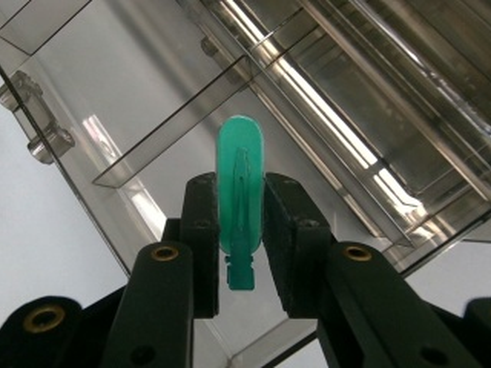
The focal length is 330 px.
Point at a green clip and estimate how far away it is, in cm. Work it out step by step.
Pixel: (240, 147)
Opposite edges: (240, 117), (240, 289)
Size in pixels = 289 - 117 = 172 px
Physical size ≈ 4.9 cm
Depth = focal length · physical size / size in pixels = 330 · 4.9 / 172 = 9.4 cm
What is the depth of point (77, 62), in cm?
21.3
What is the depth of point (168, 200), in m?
0.190
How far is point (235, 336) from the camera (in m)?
0.173
